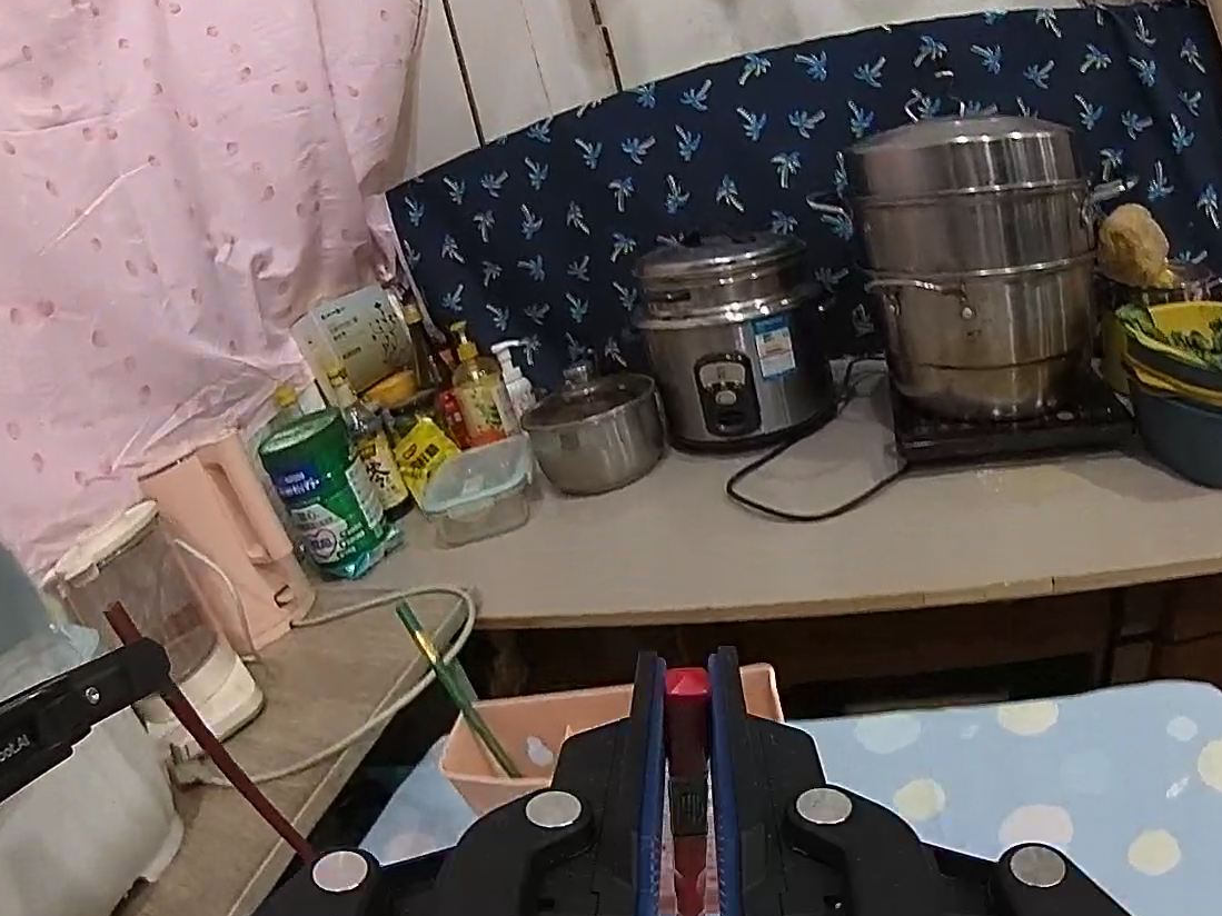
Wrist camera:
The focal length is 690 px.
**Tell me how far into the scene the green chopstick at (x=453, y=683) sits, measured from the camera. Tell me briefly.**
About 38.1 centimetres.

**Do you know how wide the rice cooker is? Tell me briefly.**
About 22.4 centimetres.

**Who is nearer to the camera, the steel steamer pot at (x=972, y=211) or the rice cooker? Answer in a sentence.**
The steel steamer pot sits closer.

